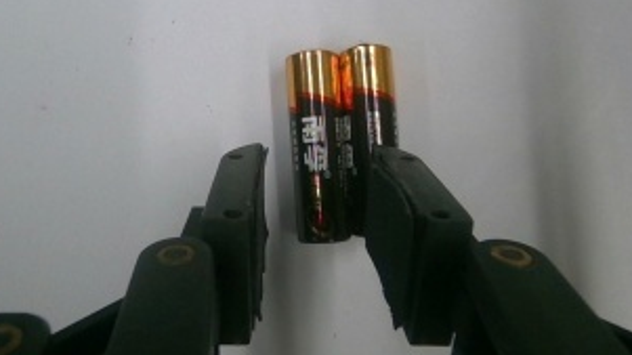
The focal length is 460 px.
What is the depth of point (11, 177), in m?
0.126
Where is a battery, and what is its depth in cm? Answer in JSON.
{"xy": [313, 64], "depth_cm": 11.8}
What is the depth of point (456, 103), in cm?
13.2
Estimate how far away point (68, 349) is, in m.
0.061
